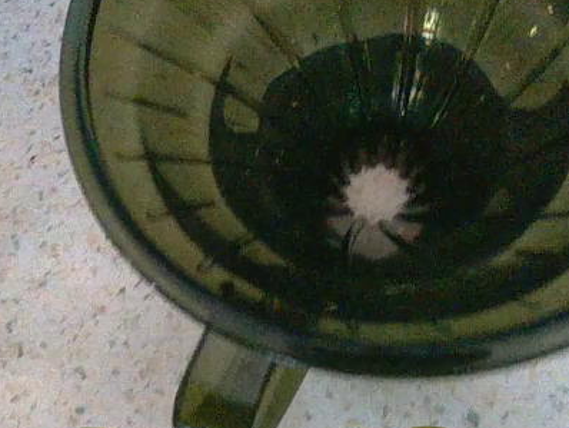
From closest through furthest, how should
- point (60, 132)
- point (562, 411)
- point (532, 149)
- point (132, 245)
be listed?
point (132, 245), point (532, 149), point (562, 411), point (60, 132)

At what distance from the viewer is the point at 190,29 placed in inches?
4.38

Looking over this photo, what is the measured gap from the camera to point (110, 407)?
156 millimetres

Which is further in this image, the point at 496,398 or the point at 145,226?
the point at 496,398

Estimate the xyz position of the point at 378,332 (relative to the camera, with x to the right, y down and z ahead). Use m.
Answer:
(0.013, 0.016, 0.076)

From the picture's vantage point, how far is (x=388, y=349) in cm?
7.3

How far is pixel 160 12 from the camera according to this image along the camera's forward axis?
0.106 metres

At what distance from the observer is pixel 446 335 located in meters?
0.074

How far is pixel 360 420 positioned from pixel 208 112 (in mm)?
89

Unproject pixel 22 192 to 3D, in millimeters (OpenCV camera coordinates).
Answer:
(-87, -7, 181)

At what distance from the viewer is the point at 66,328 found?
16.5cm

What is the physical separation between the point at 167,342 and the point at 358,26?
0.324ft

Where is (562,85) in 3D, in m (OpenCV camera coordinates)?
(0.051, -0.024, 0.108)

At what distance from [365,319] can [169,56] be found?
0.063 m

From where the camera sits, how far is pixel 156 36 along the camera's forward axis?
4.15 inches

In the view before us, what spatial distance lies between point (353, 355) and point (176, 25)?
72 millimetres

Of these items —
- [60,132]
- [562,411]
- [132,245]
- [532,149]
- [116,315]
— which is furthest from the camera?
[60,132]

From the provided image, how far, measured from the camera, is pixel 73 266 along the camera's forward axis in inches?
6.73

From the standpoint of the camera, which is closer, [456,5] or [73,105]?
[73,105]

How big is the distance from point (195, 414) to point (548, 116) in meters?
0.085

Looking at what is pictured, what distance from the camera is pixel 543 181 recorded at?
0.347 ft

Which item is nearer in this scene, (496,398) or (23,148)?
(496,398)

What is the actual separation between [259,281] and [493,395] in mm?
87
